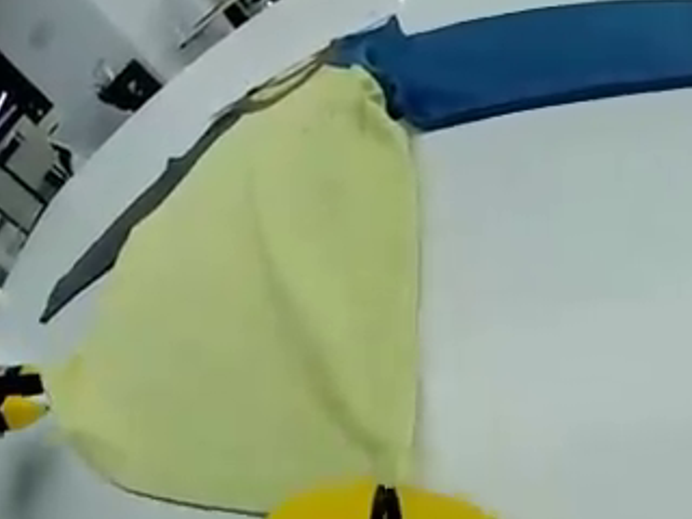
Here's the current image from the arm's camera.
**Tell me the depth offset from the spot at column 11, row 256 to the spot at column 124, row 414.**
around -468.7 cm

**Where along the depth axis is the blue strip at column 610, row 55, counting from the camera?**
around 20.3 cm

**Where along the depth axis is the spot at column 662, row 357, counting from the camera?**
around 11.3 cm

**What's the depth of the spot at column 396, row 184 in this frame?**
around 23.6 cm

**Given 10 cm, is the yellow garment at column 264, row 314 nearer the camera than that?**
no

